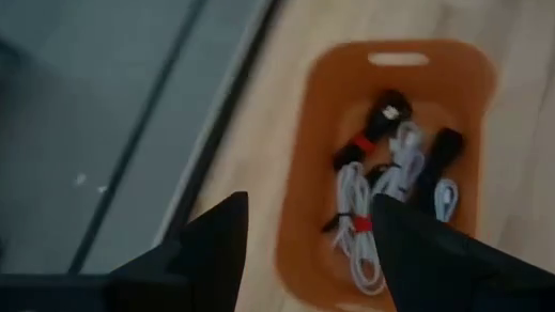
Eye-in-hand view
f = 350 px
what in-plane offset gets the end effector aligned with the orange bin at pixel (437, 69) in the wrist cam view right by 15.7 cm; up by 1.2 cm
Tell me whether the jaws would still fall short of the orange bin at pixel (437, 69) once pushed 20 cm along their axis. yes
